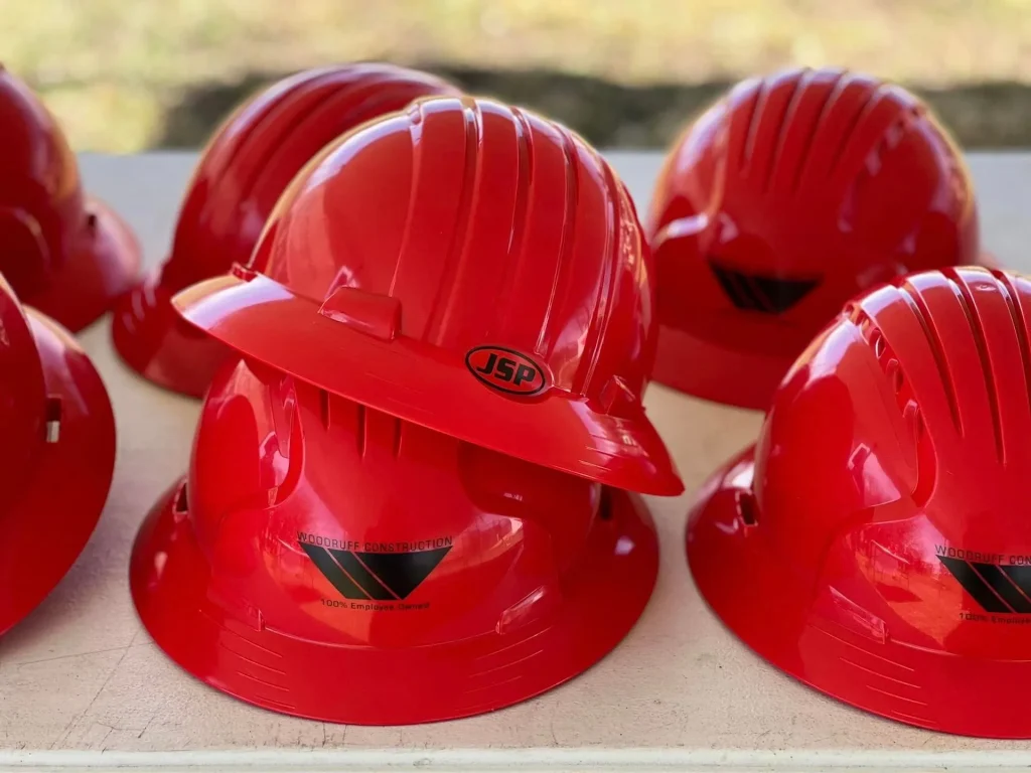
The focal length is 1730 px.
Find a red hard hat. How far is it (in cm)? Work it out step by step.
Position in the image: (378, 564)
Endpoints: (142, 530), (645, 601)
Size in pixels = √((645 − 142)² + (601 − 530)²) = 508 px
Real size ≈ 26.6 cm
Distance from the camera = focal length × real size ÷ size in pixels = 1730 × 26.6 ÷ 508 = 90.6 cm
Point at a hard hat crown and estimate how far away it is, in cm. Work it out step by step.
Position in the image: (474, 244)
Endpoints: (295, 184), (650, 296)
Size in pixels = √((650 − 295)² + (296 − 184)²) = 372 px
Real size ≈ 19.6 cm
Distance from the camera = focal length × real size ÷ size in pixels = 1730 × 19.6 ÷ 372 = 91.2 cm
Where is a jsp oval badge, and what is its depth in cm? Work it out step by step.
Position in the image: (506, 370)
Endpoints: (465, 355), (547, 384)
Size in pixels = √((547 − 465)² + (384 − 355)²) = 87 px
Real size ≈ 4.4 cm
Distance from the camera = focal length × real size ÷ size in pixels = 1730 × 4.4 ÷ 87 = 87.5 cm
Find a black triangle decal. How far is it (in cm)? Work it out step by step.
Position in the image: (761, 290)
Endpoints: (717, 280), (803, 297)
Size in pixels = √((803 − 717)² + (297 − 280)²) = 88 px
Real size ≈ 6.0 cm
Distance from the camera = focal length × real size ÷ size in pixels = 1730 × 6.0 ÷ 88 = 118.0 cm
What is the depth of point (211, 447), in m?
0.936
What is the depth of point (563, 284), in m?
0.908
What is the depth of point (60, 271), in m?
1.234
